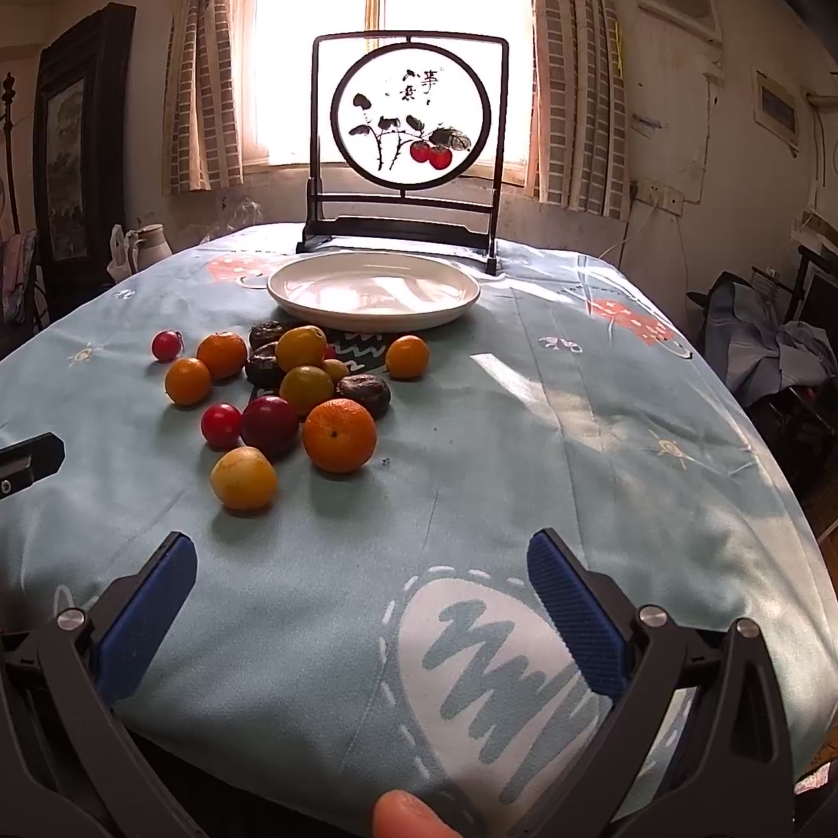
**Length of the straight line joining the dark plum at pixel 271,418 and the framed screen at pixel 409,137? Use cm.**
About 62 cm

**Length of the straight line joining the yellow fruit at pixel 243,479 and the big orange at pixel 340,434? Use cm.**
About 6 cm

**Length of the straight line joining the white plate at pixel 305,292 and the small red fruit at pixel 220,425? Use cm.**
About 29 cm

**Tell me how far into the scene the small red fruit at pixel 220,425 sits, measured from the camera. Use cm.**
About 25 cm

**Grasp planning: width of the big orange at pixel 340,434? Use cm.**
About 4 cm

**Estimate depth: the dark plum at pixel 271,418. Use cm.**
About 25 cm

